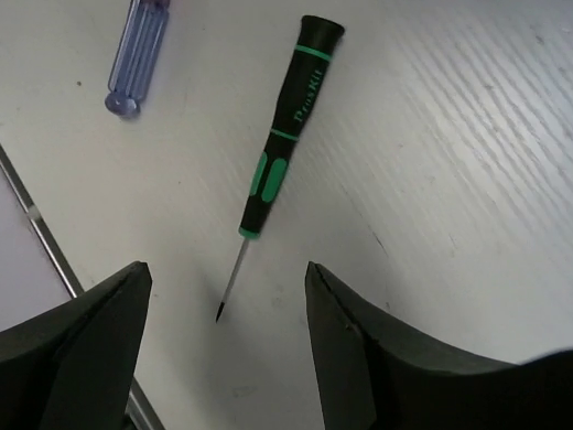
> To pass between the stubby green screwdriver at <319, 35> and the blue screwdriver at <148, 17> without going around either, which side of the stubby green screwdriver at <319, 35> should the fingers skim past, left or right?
Left
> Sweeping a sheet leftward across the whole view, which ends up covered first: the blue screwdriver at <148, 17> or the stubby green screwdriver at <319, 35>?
The stubby green screwdriver
